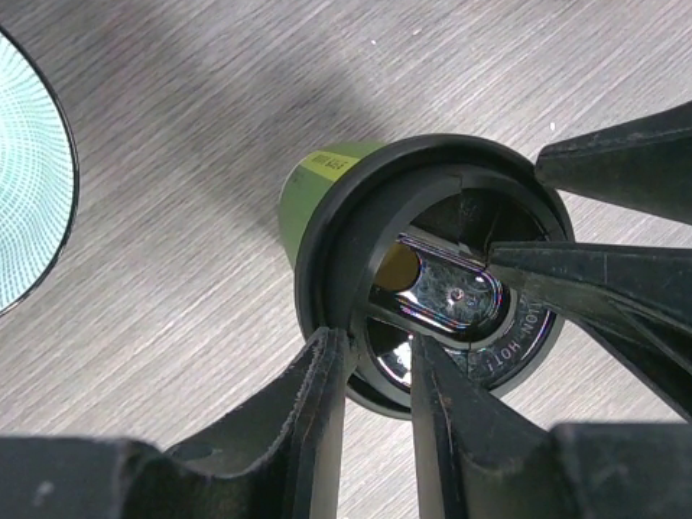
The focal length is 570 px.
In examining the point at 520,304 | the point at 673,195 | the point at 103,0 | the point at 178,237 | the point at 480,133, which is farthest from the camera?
the point at 480,133

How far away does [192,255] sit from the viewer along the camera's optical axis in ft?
0.849

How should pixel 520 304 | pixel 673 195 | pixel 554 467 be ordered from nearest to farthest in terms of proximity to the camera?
pixel 554 467 → pixel 673 195 → pixel 520 304

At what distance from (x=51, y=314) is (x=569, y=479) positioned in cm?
25.5

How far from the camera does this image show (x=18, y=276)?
0.191m

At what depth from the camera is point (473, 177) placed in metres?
0.147

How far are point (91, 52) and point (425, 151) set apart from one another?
14.7cm

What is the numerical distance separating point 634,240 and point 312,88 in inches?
8.58

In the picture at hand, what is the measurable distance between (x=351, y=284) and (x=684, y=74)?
0.915ft

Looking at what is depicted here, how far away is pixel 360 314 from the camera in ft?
0.478

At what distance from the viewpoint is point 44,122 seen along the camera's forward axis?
0.606ft

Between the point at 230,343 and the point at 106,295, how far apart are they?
5.9 centimetres

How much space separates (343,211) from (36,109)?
0.106 m

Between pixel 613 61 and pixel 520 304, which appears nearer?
pixel 520 304

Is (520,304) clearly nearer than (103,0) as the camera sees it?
Yes

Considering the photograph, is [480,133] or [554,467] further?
[480,133]

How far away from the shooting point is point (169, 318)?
26.4cm

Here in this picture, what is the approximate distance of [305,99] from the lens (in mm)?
254

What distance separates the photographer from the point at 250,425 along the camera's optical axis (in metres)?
0.085

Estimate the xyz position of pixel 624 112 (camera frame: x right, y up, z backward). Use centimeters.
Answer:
(15.6, 8.2, -30.6)

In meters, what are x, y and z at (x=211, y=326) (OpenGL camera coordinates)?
(-0.063, -0.031, -0.271)

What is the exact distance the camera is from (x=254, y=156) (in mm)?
255

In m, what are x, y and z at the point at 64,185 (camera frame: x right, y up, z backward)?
(-0.089, 0.023, -0.186)
